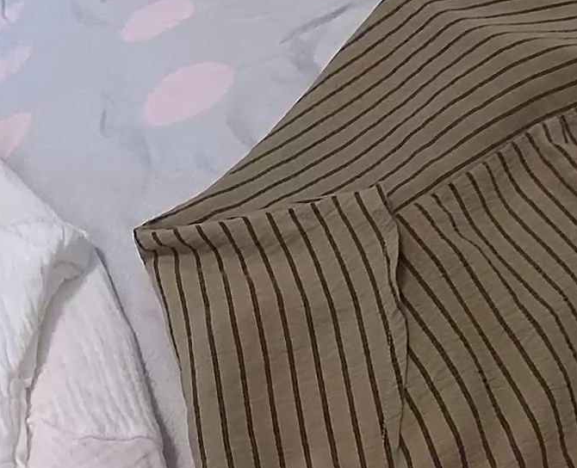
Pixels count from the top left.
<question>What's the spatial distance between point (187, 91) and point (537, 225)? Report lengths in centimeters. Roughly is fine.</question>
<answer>They're about 27 centimeters apart.</answer>
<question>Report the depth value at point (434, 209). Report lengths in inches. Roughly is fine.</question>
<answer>Somewhere near 12 inches.</answer>
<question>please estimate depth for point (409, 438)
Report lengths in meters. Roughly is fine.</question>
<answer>About 0.24 meters.</answer>
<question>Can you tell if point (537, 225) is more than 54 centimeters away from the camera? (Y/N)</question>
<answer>N</answer>
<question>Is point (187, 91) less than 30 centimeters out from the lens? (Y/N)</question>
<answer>N</answer>
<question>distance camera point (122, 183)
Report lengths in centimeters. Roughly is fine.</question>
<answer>That's 41 centimeters.</answer>
